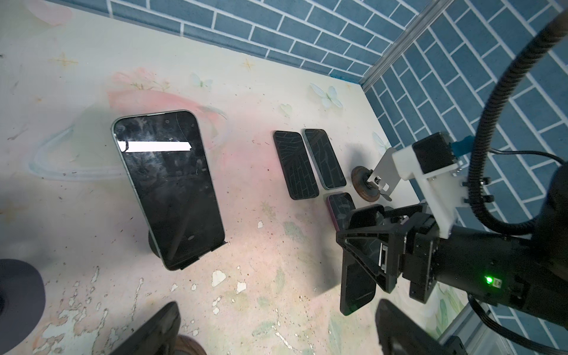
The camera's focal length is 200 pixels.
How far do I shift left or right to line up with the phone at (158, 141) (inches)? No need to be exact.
Left 4in

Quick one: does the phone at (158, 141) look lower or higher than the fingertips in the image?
Higher

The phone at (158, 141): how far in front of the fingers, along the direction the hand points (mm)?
122mm

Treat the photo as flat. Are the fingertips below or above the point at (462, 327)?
Above

